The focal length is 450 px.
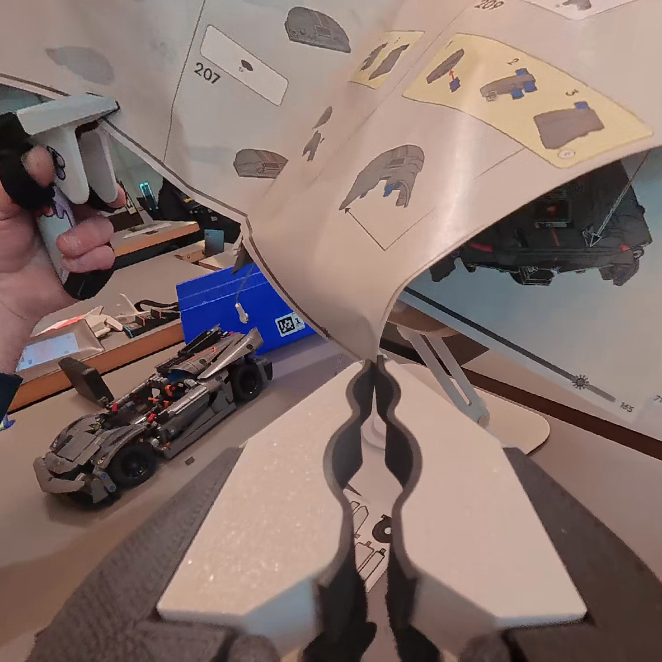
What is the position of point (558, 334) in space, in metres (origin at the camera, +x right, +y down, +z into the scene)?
(0.099, 0.004, 0.186)

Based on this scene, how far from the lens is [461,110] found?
0.528 feet

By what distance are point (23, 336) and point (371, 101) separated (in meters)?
0.359

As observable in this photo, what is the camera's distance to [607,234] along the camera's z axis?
7.12 inches

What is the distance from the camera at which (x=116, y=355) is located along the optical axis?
0.839 meters

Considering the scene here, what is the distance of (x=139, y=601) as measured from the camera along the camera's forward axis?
0.062 m

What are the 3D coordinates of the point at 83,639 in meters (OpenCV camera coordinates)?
(-0.033, 0.042, 0.057)

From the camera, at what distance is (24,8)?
13.03 inches

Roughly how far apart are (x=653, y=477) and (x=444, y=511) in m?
0.301

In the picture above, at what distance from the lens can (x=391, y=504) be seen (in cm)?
32.8

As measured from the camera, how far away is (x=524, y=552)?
2.55 inches

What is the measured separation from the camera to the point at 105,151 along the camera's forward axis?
1.244ft

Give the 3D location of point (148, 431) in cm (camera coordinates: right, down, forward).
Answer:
(-19.2, 11.6, 49.1)

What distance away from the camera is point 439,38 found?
205mm

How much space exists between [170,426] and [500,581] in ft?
1.573
